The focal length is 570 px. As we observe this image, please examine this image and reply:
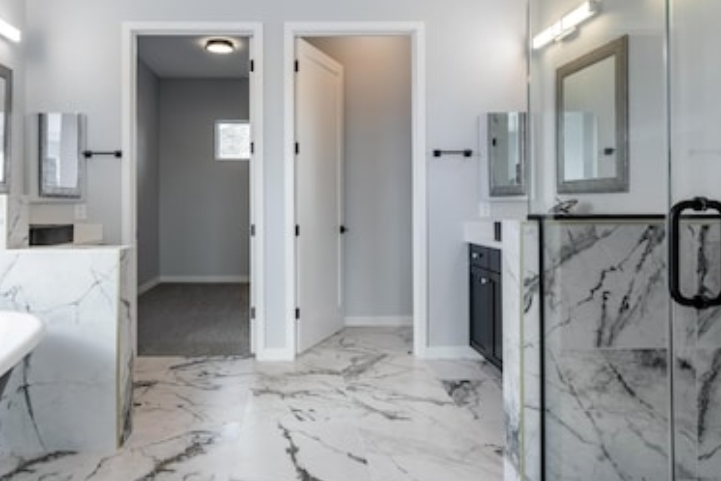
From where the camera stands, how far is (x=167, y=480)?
7.00ft

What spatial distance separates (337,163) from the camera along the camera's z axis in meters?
4.45

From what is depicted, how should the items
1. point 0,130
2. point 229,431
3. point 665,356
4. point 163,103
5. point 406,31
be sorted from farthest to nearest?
point 163,103
point 406,31
point 0,130
point 229,431
point 665,356

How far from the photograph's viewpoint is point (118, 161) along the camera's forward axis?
3523mm

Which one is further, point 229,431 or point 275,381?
point 275,381

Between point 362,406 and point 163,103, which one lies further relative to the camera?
point 163,103

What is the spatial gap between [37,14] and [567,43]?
10.5 feet

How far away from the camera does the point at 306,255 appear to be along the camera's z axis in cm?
389

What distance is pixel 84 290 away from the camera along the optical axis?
2334 mm

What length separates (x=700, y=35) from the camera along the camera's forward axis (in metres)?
1.89

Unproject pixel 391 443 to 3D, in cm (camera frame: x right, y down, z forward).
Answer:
(12, 88, 256)

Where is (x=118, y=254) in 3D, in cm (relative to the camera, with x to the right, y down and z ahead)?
(-104, 6, 234)

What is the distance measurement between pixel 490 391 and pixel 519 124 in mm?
1712

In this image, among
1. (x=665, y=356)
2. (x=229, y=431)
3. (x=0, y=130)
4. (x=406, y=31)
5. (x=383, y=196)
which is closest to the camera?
(x=665, y=356)

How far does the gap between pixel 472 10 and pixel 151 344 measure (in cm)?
321

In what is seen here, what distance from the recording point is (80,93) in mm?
3483

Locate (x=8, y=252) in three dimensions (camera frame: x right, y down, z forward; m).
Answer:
(-1.48, 0.05, 2.25)

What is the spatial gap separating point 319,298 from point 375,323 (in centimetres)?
84

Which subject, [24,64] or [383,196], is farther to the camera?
[383,196]

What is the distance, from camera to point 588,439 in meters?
1.86

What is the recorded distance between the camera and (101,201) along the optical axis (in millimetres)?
3519

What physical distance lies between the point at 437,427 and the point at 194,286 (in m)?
4.84

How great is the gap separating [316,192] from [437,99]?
3.41 feet
